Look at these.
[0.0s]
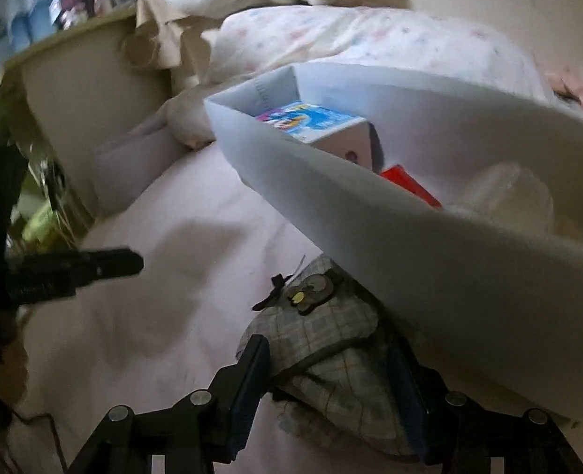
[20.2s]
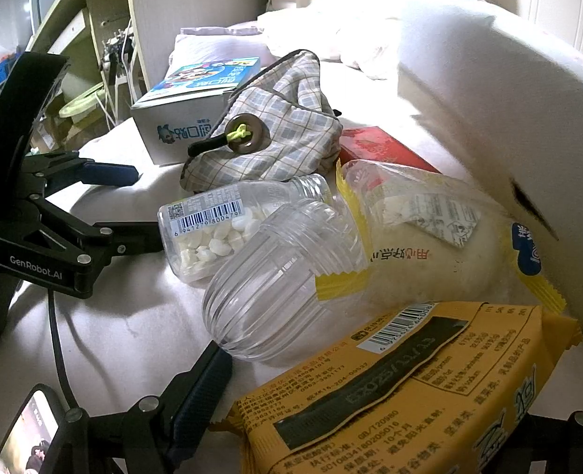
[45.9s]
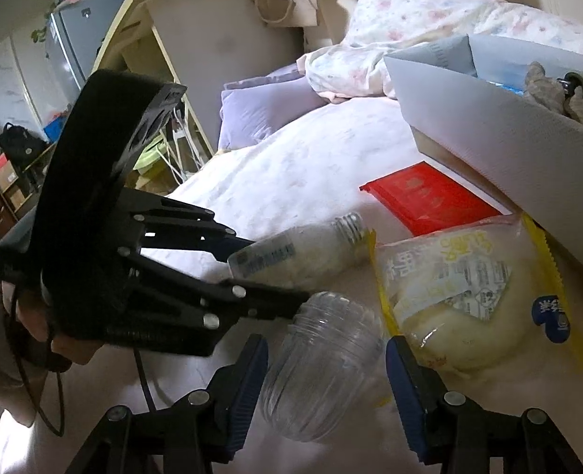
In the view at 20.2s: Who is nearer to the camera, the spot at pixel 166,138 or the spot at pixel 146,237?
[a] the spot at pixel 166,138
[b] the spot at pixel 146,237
[b] the spot at pixel 146,237

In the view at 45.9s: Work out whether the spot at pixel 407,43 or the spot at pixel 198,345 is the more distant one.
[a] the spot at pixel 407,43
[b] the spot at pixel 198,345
[a] the spot at pixel 407,43

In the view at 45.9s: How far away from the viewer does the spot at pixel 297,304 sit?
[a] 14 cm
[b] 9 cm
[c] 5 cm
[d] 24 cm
[a] 14 cm

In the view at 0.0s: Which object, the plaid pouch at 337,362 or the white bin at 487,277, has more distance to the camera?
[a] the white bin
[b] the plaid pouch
[b] the plaid pouch

